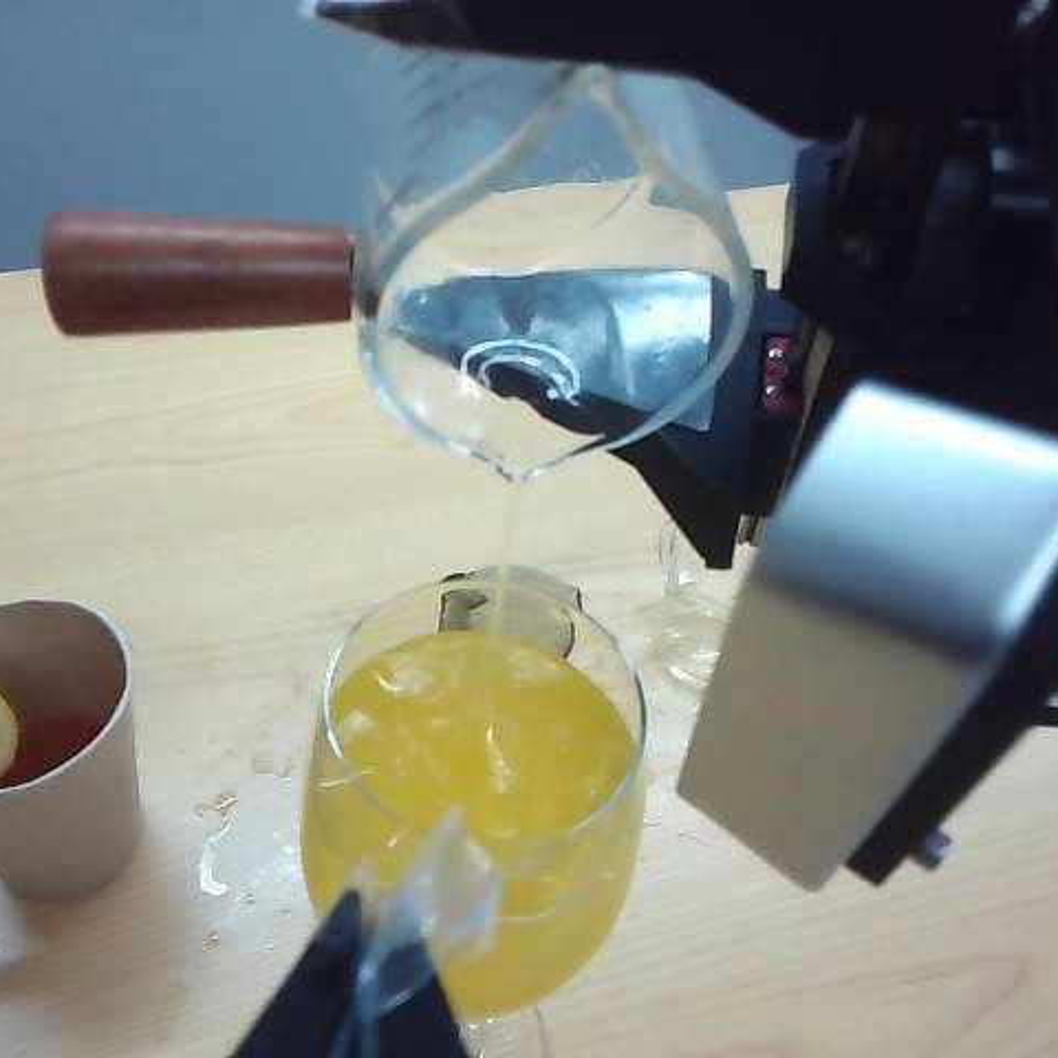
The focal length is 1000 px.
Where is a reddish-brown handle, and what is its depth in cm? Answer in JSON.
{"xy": [197, 267], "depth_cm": 15.2}
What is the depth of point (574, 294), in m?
0.152
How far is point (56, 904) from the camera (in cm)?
36.5
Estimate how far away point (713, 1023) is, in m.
0.351
